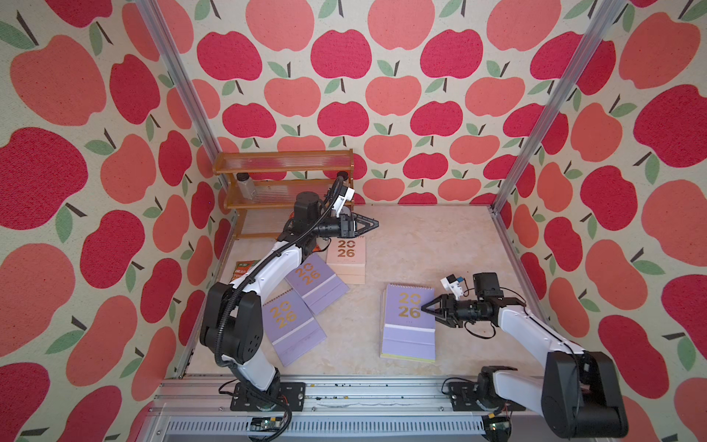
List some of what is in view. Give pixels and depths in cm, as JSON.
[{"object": "yellow-green calendar", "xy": [382, 355], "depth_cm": 79.6}, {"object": "black corrugated cable hose", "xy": [319, 222], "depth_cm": 61.4}, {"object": "front aluminium rail", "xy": [412, 404], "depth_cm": 74.7}, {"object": "wooden three-tier shelf rack", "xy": [263, 188], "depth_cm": 118.8}, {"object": "left glass spice jar", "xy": [245, 181], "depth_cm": 98.5}, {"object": "pink calendar near shelf", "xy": [347, 257], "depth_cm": 104.1}]
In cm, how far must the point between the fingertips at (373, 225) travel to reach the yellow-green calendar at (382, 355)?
38.6
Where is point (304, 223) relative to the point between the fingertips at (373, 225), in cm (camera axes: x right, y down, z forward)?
-17.9, -0.4, -9.3
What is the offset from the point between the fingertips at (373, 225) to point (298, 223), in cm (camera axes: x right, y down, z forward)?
-19.6, -0.3, -8.4
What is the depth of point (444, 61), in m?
0.841
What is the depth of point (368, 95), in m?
0.912
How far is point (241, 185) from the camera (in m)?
0.991
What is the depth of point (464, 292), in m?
0.798
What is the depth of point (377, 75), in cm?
86.7
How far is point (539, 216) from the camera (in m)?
0.986
